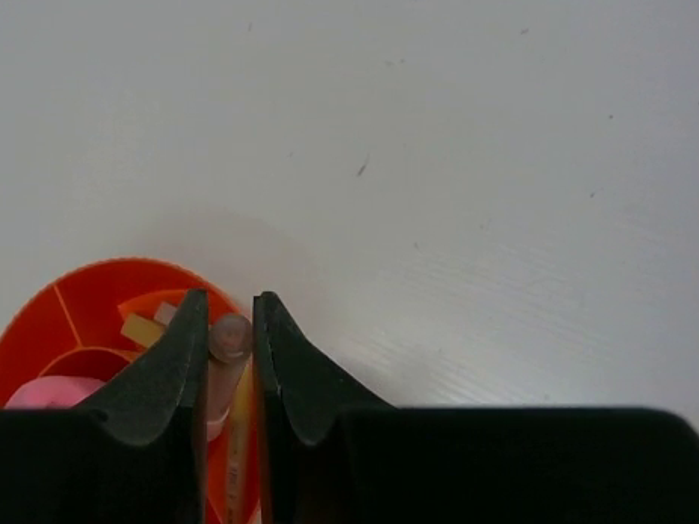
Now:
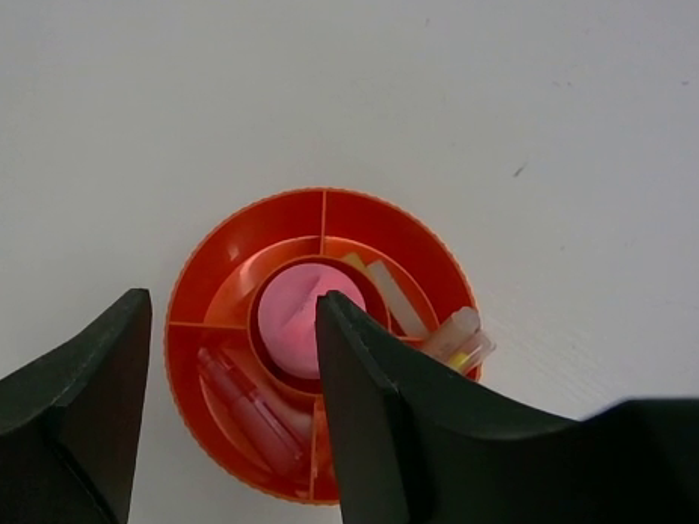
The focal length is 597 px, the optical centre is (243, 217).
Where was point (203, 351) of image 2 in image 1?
hidden
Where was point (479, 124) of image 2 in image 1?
[313, 127]
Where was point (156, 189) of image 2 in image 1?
[7, 269]
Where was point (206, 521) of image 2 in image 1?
out of view
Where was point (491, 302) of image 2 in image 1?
[347, 319]
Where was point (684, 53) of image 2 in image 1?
out of view
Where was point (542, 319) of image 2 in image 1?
[402, 326]
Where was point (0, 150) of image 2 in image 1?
out of view
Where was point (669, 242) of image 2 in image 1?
[524, 212]
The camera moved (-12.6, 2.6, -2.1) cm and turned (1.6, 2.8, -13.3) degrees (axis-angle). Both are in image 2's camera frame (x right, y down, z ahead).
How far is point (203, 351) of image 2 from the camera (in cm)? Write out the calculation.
Same point in image 1: hidden, so can't triangulate
Estimated depth: about 31.1 cm
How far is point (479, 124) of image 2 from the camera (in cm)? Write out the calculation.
Same point in image 1: (313, 127)
Lens distortion: small
With the camera's turn undone = (313, 127) rotated by (-1.6, -2.8, 13.3) degrees = (300, 159)
Shift in x = 300 - 479 = -179 px
Pixels from centre = 300 - 243 = 57 px
Depth = (focal length * move right - pixels from centre * move ahead) / shift = (597 * (-12.6) - 57 * (-2.1)) / (-179) = (-7522.2 - (-119.7)) / (-179) = -7402.5 / (-179) = 41.4 cm
